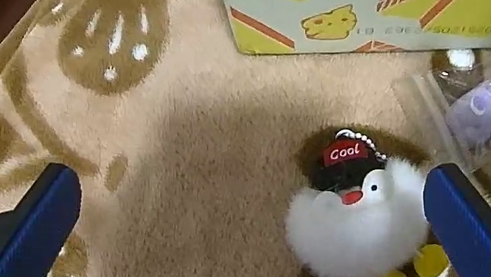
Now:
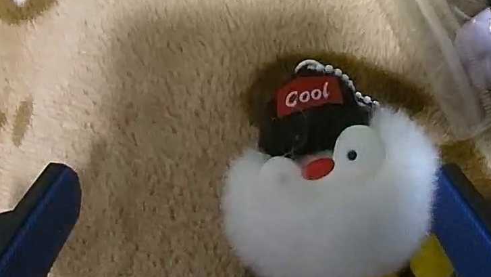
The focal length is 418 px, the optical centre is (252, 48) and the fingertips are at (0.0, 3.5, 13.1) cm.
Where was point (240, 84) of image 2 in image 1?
[294, 147]
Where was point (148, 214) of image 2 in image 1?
[225, 239]
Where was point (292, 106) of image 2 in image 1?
[335, 159]
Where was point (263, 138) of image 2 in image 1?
[314, 181]
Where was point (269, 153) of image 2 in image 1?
[319, 189]
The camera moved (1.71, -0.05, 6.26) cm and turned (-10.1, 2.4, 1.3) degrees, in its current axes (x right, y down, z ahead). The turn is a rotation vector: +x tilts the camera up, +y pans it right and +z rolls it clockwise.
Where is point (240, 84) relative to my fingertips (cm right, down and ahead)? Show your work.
Same point in image 1: (294, 147)
Lens distortion: small
Corrected for the turn = (294, 147) rotated by (10.1, -2.4, -1.3) degrees = (277, 71)
Shift in x = 277 − 240 = 37 px
Pixels from centre = 277 − 252 = 25 px
Depth = (focal length × move right − pixels from centre × move ahead) ÷ shift = (418 × 1.71 − 25 × 6.26) ÷ 37 = (714.78 − 156.5) ÷ 37 = 558.28 ÷ 37 = 15.1 cm
Right of the camera = (x − centre x) × depth ÷ focal length = (240 − 252) × 15.1 ÷ 418 = -0.4 cm
Down from the camera = (y − centre y) × depth ÷ focal length = (84 − 48) × 15.1 ÷ 418 = 1.3 cm
From the fingertips = (right, down, depth) − fingertips = (-0.4, 1.3, 15.1) − (0.0, 3.5, 13.1) = (-0.4, -2.2, 2.0) cm
Between the fingers? no
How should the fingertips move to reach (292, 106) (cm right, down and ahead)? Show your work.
Same point in image 1: (335, 159)
Lens distortion: too large to triangulate
Depth ≈ 11.4 cm
Right of the camera = (x − centre x) × depth ÷ focal length = (292 − 252) × 11.4 ÷ 418 = 1.1 cm
Down from the camera = (y − centre y) × depth ÷ focal length = (106 − 48) × 11.4 ÷ 418 = 1.6 cm
From the fingertips = (right, down, depth) − fingertips = (1.1, 1.6, 11.4) − (0.0, 3.5, 13.1) = (1.1, -1.9, -1.7) cm
Between the fingers? no
